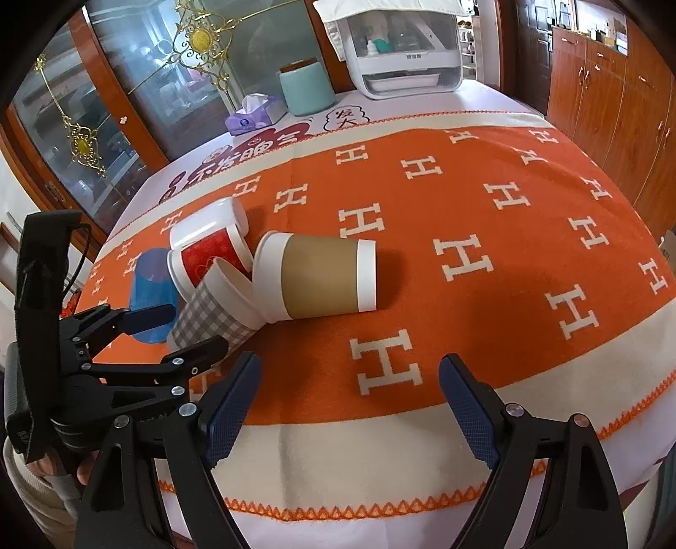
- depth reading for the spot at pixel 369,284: 17.5cm
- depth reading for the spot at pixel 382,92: 45.9cm
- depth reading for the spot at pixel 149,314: 17.1cm
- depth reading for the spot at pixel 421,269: 22.5cm
